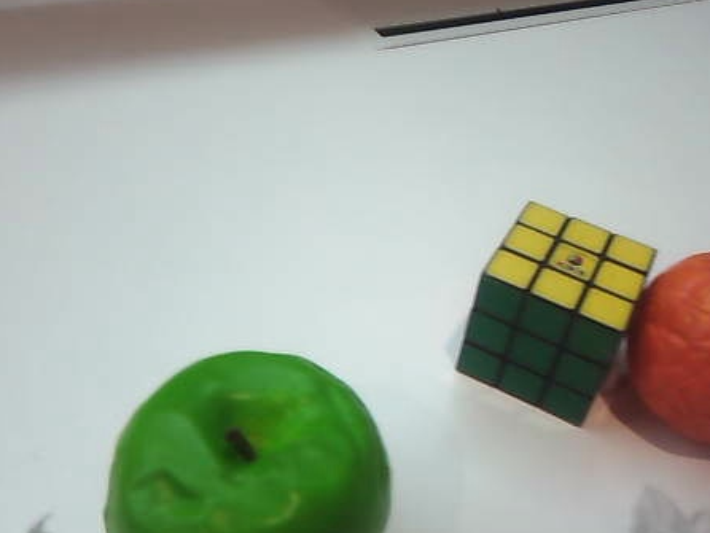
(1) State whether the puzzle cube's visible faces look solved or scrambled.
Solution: Solved
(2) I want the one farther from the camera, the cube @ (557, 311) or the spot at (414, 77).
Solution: The spot at (414, 77)
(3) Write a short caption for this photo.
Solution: Fruit and a puzzle cube on a white surface
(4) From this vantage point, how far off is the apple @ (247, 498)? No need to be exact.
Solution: ~0.18 m
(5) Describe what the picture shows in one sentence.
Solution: A shiny green apple, a puzzle cube with yellow and green faces showing, and a partly visible reddish-orange round object sit on a white surface.
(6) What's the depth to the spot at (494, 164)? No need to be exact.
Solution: ~0.43 m
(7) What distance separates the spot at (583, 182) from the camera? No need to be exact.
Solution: ~0.42 m
